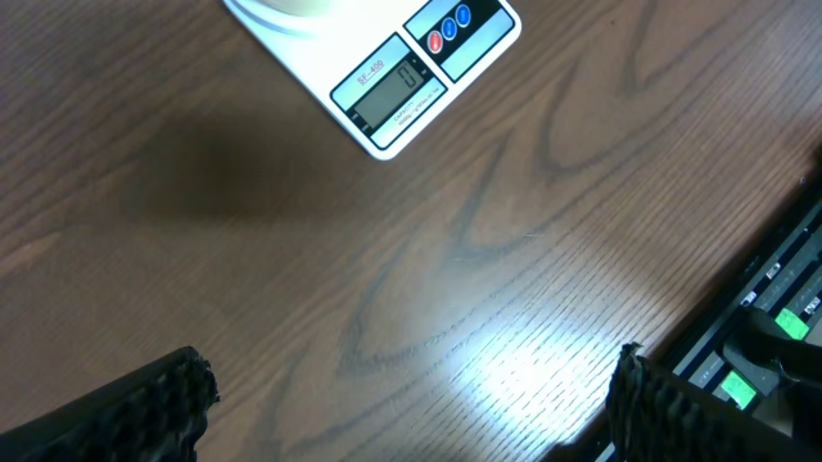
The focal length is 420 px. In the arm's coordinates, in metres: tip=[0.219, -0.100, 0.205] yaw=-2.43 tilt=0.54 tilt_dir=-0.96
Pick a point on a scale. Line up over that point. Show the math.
Scale: at (387, 57)
Going straight down, the gripper lands at: (395, 300)
Error right in the image ≈ -0.008 m
Error up in the image ≈ 0.173 m
Image right, in the arm's axes = (cos(yaw), sin(yaw)) = (cos(-2.43), sin(-2.43)) = (-0.757, -0.653)
Image up, in the arm's axes = (-sin(yaw), cos(yaw)) = (0.653, -0.757)
Move = error right × image right + error up × image up = -0.008 × (-0.757, -0.653) + 0.173 × (0.653, -0.757) = (0.119, -0.126) m
New position = tip + move = (0.219, -0.100) + (0.119, -0.126) = (0.338, -0.226) m
Length of the move = √(0.119² + (-0.126)²) = 0.173 m
Lined up before moving (within 0.02 m)? 0.173 ≥ 0.02, so no
